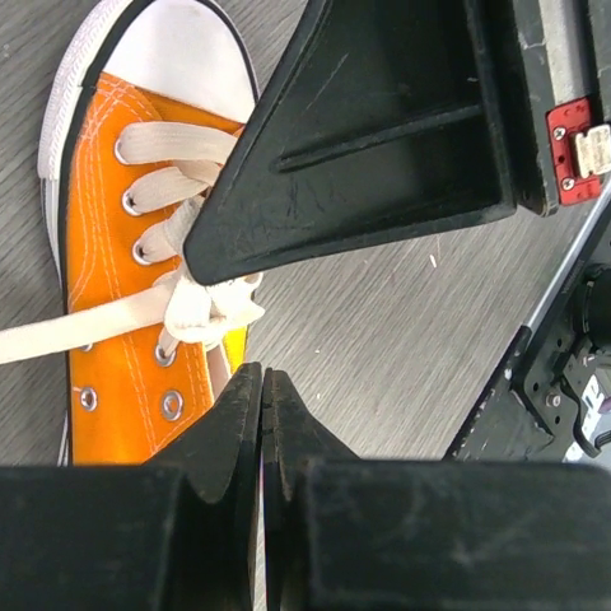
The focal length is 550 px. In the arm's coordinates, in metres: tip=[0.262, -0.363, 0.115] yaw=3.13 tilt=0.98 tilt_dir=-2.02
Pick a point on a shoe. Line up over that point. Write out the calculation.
Shoe: pixel (150, 105)
Going straight down, the gripper lands at: (206, 363)
Gap right in the image ≈ -0.011 m
Gap up in the image ≈ 0.085 m
Image right, in the arm's axes = (cos(yaw), sin(yaw)) = (cos(3.13), sin(3.13)) = (-1.000, 0.012)
Image up, in the arm's axes = (-sin(yaw), cos(yaw)) = (-0.012, -1.000)
Move = gap right × image right + gap up × image up = -0.011 × (-1.000, 0.012) + 0.085 × (-0.012, -1.000) = (0.010, -0.085) m
Goal = tip + move = (0.262, -0.363) + (0.010, -0.085) = (0.272, -0.448) m
Distance to move = √(0.010² + (-0.085)²) = 0.086 m
Lined up to begin with (within 0.02 m)? 0.086 ≥ 0.02, so no
